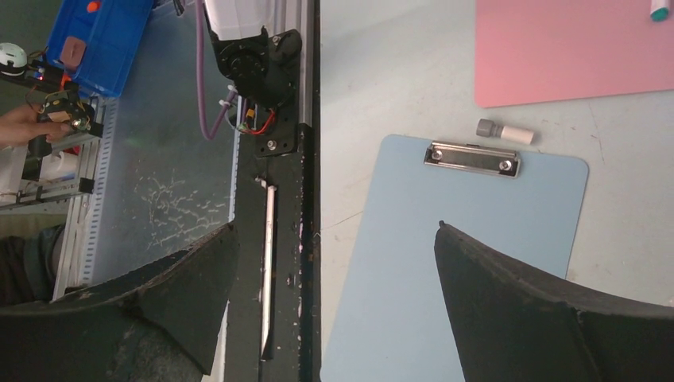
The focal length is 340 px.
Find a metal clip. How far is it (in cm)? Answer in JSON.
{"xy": [474, 158], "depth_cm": 37.3}
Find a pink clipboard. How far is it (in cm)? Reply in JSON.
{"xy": [569, 49], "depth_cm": 35.7}
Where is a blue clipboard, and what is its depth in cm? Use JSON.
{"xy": [389, 346], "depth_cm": 37.8}
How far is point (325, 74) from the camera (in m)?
0.494
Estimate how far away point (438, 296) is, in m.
0.366
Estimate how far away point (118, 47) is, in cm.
67.7
